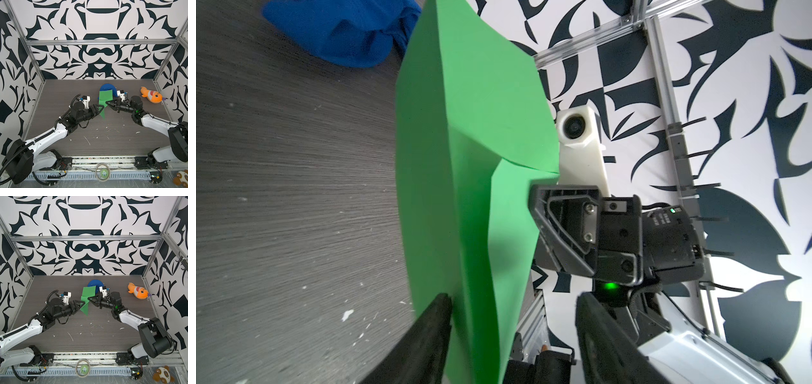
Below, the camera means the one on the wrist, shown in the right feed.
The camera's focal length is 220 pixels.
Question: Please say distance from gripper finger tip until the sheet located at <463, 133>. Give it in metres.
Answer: About 0.074 m straight-line.

